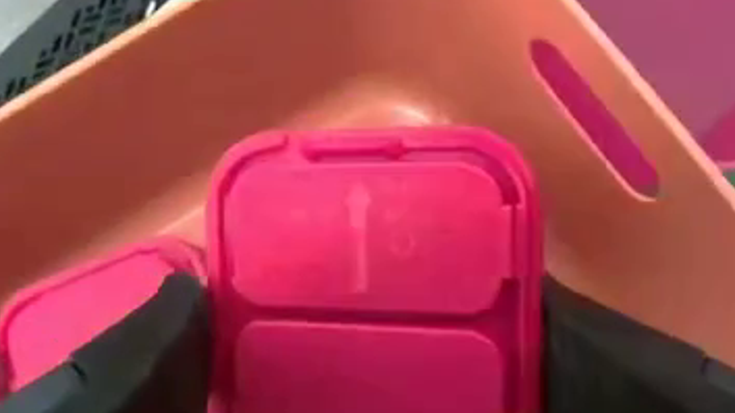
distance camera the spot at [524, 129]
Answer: 17.5 centimetres
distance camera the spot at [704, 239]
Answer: 14.7 centimetres
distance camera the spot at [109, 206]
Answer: 17.4 centimetres
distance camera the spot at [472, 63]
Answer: 17.5 centimetres
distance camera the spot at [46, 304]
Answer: 12.5 centimetres
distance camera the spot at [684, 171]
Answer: 14.2 centimetres
